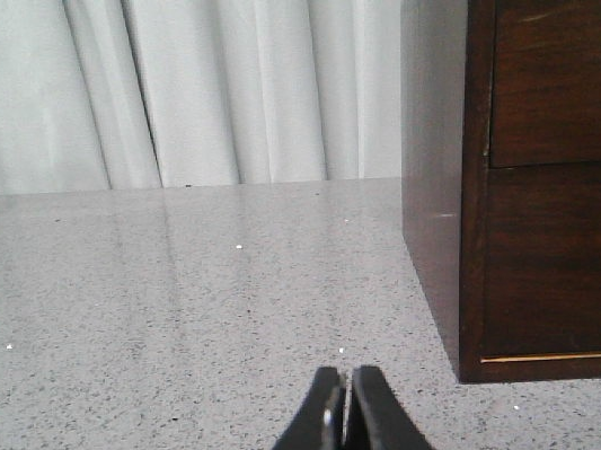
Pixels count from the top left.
The depth of the drawer seen at <565, 106> is 252 mm.
Relative to the end effector, the drawer seen at <565, 106> falls on the right.
